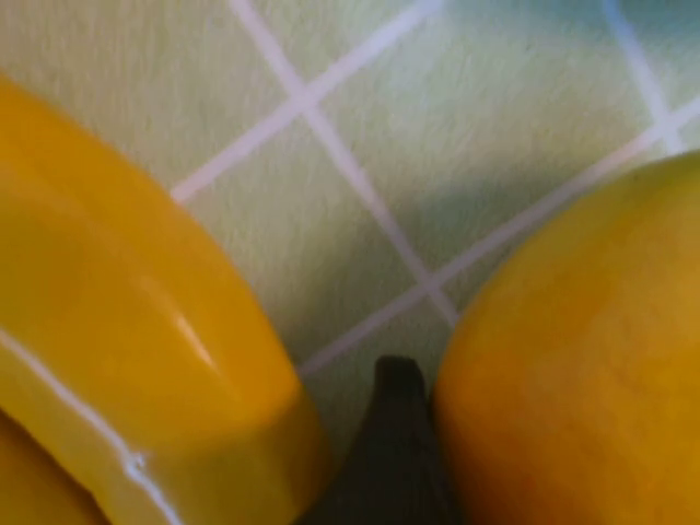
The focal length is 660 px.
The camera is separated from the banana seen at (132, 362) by 91 mm.
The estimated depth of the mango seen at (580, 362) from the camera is 77 mm.
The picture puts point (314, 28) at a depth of 100 mm.
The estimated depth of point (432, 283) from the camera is 116 mm.
